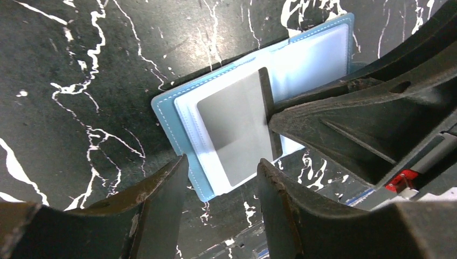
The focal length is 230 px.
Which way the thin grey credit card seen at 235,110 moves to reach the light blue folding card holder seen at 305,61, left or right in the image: right.
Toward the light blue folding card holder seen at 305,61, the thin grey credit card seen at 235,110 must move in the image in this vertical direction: up.
